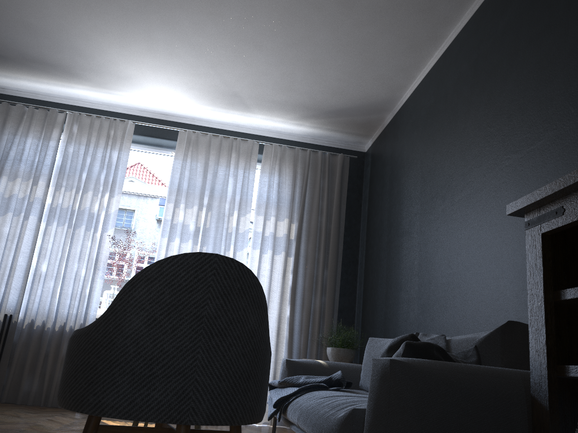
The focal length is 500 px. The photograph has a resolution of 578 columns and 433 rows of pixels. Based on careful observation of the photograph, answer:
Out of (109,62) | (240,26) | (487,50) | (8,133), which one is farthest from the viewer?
(8,133)

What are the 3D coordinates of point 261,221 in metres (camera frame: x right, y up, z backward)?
(-0.28, 0.03, -5.07)

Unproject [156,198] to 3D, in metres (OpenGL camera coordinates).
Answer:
(-1.42, 0.28, -5.35)

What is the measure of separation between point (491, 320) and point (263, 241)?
269cm

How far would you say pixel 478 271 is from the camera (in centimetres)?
286

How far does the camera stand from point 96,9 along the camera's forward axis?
382 centimetres

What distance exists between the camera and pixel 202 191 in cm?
500

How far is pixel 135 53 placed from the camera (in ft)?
14.2

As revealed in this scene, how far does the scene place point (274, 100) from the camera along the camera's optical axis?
4.85 metres

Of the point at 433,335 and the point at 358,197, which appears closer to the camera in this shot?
the point at 433,335

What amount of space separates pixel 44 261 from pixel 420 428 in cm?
406

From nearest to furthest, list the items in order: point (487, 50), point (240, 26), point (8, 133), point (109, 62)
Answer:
point (487, 50)
point (240, 26)
point (109, 62)
point (8, 133)

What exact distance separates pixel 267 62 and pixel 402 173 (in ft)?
4.93

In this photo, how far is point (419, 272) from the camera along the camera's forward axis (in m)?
3.70

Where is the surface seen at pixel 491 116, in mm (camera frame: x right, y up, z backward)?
(1200, 641, -2967)

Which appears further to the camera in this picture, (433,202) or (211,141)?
(211,141)

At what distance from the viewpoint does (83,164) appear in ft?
16.0

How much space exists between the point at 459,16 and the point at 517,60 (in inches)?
36.6

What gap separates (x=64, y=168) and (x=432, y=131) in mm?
3436

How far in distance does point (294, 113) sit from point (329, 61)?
38.2 inches

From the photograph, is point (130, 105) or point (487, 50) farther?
point (130, 105)

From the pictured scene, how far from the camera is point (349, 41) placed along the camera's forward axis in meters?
3.89

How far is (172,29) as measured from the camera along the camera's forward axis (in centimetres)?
395
